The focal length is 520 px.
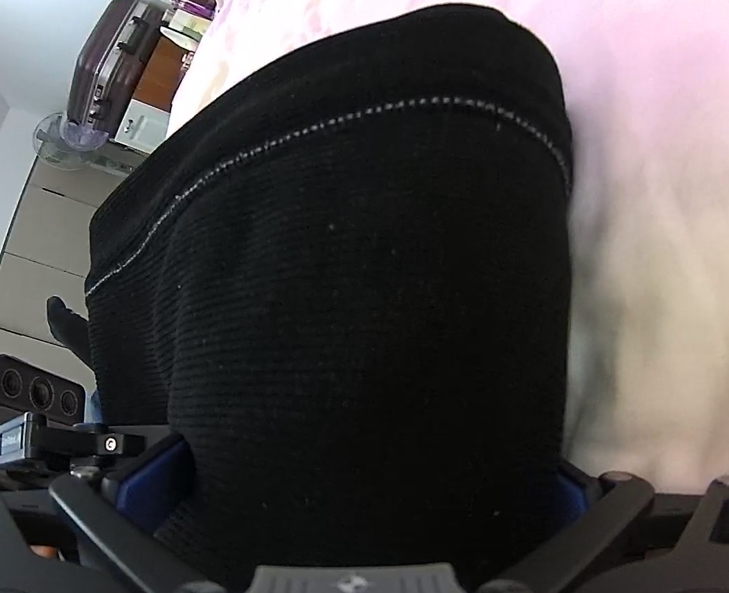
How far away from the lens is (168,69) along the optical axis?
1.671 meters

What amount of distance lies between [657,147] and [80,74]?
203.3cm

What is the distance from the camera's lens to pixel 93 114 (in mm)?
1812

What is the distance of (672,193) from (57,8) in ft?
7.927

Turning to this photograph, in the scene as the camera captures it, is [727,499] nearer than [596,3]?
Yes

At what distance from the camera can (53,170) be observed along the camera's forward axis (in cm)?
262.1

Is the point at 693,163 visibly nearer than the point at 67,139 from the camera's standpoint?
Yes

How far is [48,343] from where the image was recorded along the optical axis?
259.3 centimetres

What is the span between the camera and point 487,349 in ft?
0.372

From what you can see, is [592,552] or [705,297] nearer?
[592,552]

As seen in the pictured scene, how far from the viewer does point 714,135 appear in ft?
0.381

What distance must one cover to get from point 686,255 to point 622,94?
6.3 centimetres

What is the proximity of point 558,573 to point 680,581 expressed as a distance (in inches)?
0.71

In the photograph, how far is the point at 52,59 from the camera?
200.0 centimetres

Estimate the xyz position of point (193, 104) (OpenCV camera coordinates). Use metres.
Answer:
(-0.266, -0.302, 0.732)

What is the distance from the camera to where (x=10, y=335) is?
8.173 ft

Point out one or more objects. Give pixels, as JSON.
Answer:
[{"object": "pants", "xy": [347, 306]}]

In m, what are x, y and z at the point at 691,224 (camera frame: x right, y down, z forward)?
(0.089, -0.020, 0.118)
